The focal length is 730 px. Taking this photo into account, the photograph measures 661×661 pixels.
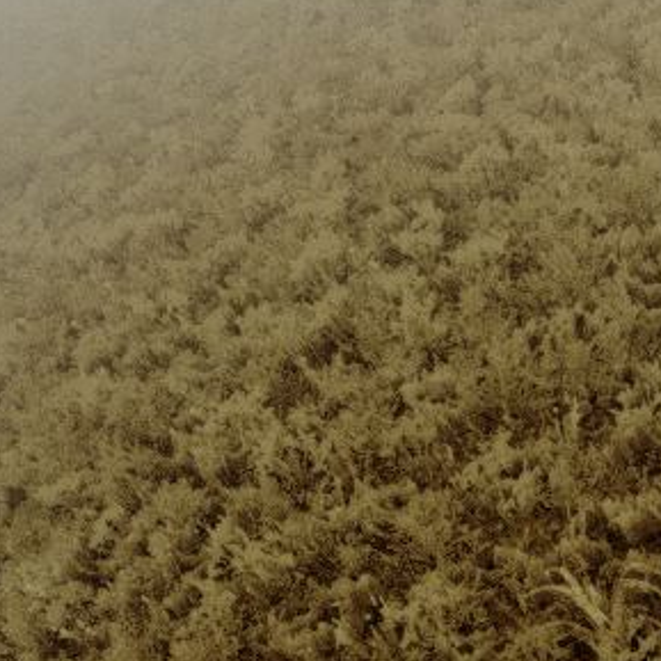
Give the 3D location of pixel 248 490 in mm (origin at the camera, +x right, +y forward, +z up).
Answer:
(-659, 6060, -1292)

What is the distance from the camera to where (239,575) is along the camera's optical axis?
5.98 meters

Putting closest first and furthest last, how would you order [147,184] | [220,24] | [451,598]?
[451,598], [147,184], [220,24]

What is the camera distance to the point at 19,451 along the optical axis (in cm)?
764

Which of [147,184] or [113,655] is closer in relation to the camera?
[113,655]

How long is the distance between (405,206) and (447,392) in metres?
2.89

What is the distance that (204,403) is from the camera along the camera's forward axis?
293 inches

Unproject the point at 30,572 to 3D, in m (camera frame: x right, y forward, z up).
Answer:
(-2.62, 6.62, -2.11)

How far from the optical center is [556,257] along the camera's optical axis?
644 cm

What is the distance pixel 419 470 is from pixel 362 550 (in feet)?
3.21

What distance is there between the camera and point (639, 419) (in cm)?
534

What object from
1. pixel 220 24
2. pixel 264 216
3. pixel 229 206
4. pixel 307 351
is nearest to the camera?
pixel 307 351

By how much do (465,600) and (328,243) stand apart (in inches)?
170

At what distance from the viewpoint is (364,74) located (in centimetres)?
1121

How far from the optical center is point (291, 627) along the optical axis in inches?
211

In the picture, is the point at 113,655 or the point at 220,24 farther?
the point at 220,24

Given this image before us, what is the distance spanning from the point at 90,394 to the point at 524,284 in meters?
4.54

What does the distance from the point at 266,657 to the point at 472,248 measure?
399 cm

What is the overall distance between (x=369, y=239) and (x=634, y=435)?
3796 mm

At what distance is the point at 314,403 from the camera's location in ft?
23.6

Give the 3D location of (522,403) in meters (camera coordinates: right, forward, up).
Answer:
(1.60, 6.02, -0.59)

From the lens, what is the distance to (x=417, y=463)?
5.79 meters

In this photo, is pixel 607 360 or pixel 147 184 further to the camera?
pixel 147 184
